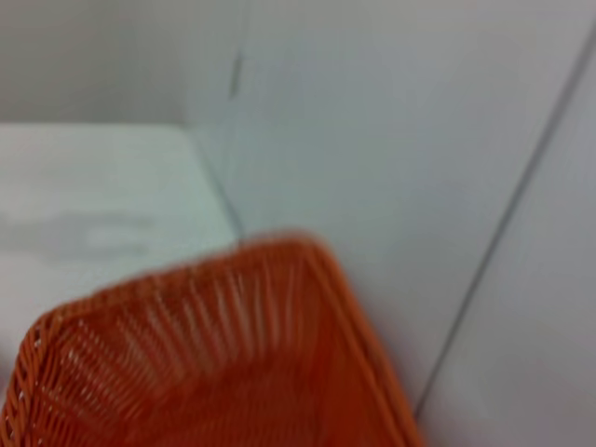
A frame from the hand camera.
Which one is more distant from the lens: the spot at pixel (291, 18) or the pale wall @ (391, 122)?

spot at pixel (291, 18)

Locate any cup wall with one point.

cup wall not found

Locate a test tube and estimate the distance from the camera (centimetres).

no test tube in this image

